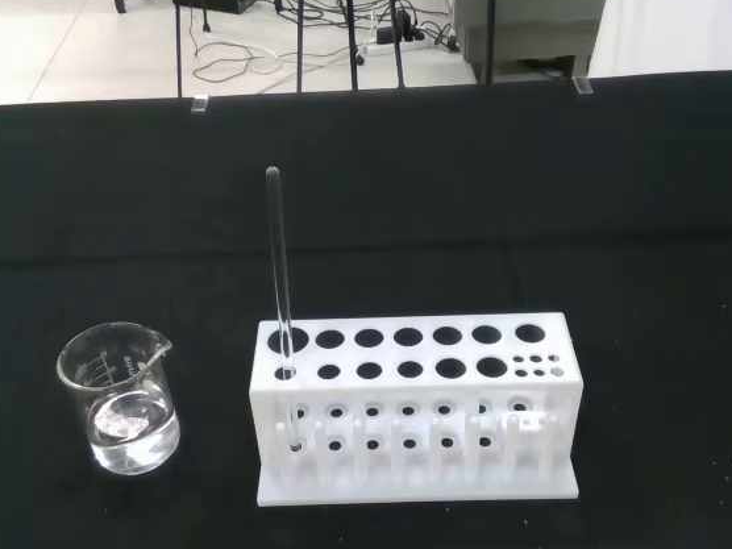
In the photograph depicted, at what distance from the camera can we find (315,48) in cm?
278.6

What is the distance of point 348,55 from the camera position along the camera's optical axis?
2726 mm

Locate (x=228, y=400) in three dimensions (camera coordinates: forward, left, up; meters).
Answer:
(0.658, 0.112, -0.103)

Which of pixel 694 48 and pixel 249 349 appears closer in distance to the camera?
pixel 249 349

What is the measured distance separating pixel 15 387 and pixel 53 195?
285 millimetres

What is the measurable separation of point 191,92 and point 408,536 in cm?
221.2

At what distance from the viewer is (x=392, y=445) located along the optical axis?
1.865 feet

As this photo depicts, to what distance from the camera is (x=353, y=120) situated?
100.3 centimetres

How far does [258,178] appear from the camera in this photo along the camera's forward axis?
908 mm

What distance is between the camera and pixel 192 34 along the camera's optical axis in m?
2.877

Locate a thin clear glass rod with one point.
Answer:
[279, 277]

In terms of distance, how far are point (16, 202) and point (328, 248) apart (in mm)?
353

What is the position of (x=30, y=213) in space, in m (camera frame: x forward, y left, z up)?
(0.866, 0.356, 0.064)

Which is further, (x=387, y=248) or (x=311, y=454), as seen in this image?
(x=387, y=248)

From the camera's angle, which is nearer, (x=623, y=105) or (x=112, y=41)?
(x=623, y=105)

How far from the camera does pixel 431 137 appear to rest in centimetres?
96.5

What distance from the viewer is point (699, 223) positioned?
0.824 m

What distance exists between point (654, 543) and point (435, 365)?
191 mm
